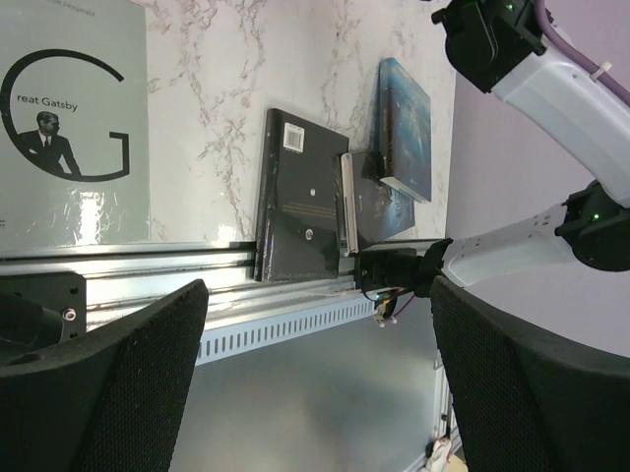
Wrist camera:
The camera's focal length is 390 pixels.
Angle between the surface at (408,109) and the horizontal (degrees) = 10
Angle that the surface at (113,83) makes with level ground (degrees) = 2
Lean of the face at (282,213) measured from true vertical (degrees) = 89
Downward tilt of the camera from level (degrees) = 42
